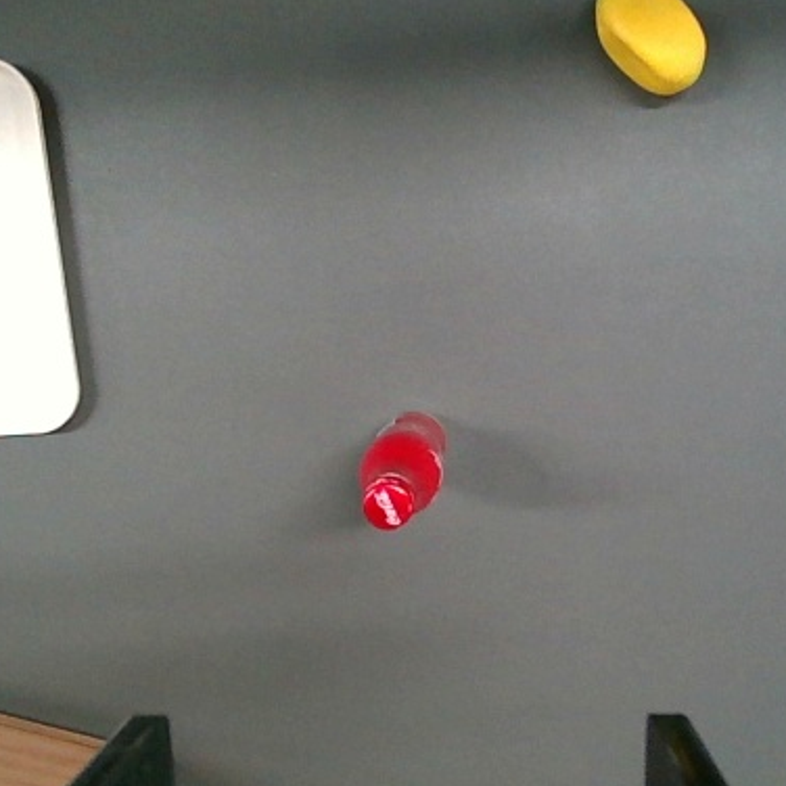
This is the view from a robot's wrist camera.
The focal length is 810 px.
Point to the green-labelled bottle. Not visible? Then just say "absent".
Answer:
absent
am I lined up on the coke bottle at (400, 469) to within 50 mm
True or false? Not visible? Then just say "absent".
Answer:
True
